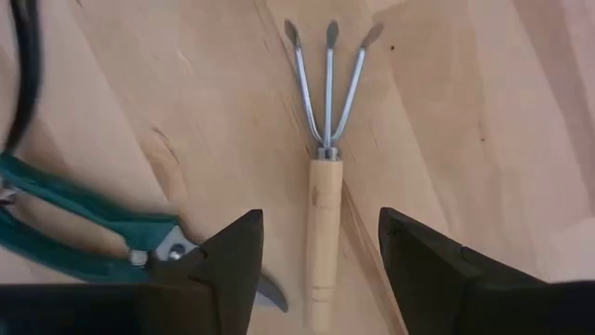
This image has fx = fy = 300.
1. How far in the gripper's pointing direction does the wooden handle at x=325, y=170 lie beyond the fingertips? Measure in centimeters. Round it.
That'd be 5 centimeters.
